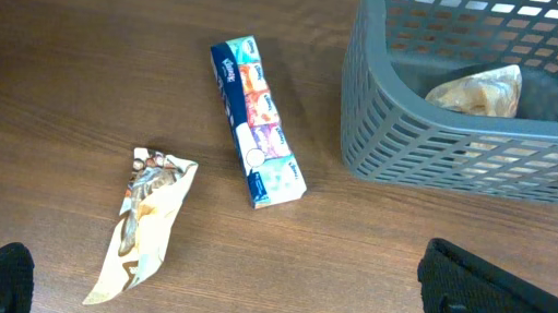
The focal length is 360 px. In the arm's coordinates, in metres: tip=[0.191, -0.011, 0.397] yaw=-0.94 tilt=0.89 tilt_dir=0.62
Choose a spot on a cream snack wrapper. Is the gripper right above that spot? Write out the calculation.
Cream snack wrapper: at (163, 172)
Spot straight below the gripper: (236, 293)
Gap right in the image ≈ -0.101 m
Gap up in the image ≈ 0.148 m
Image right, in the arm's axes = (cos(yaw), sin(yaw)) = (cos(-0.94), sin(-0.94)) = (0.590, -0.808)
Image up, in the arm's axes = (-sin(yaw), cos(yaw)) = (0.808, 0.590)
Move = gap right * image right + gap up * image up = -0.101 * (0.590, -0.808) + 0.148 * (0.808, 0.590) = (0.060, 0.169) m
Target = tip + move = (0.191, -0.011) + (0.060, 0.169) = (0.251, 0.158) m
Length of the move = sqrt(0.060^2 + 0.169^2) = 0.179 m
Lined up (within 0.02 m)? 0.179 >= 0.02, so no
